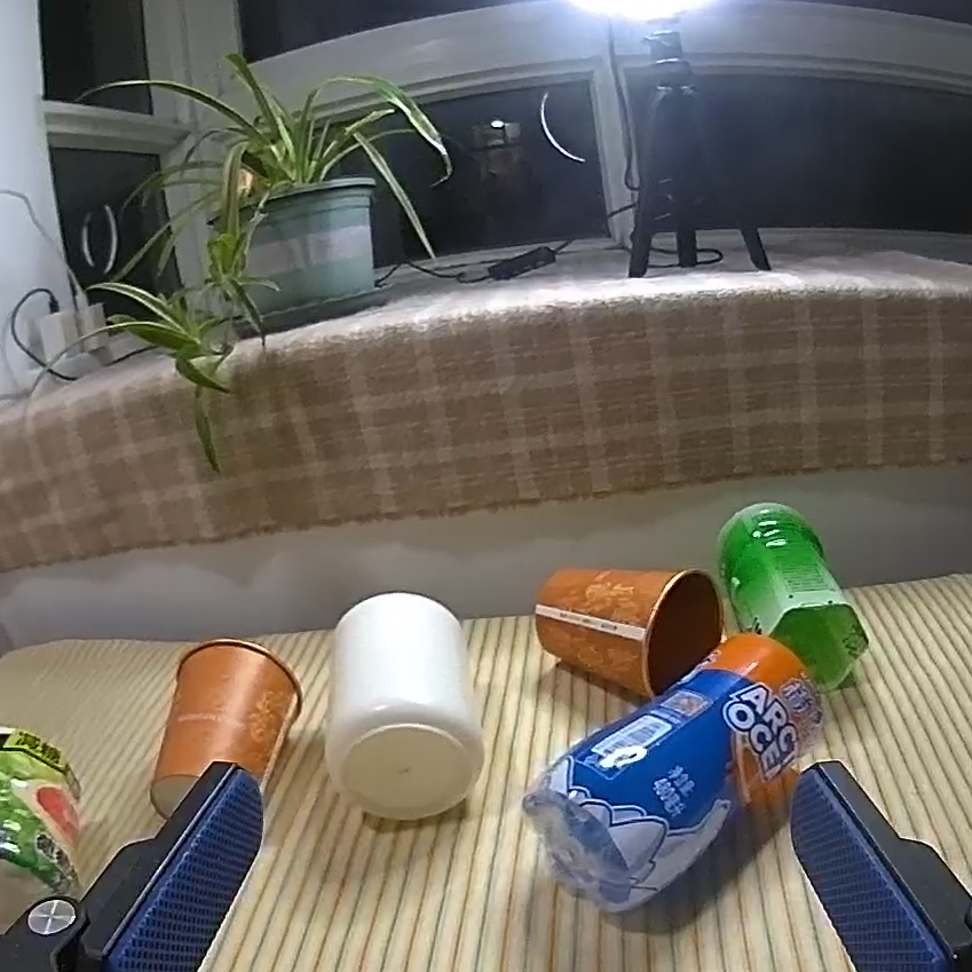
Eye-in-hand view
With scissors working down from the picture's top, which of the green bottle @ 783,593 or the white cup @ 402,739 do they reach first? the green bottle
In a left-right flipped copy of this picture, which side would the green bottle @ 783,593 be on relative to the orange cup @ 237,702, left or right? left
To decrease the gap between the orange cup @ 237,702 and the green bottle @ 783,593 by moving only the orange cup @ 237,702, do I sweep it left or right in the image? right
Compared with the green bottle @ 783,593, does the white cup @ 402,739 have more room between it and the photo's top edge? yes
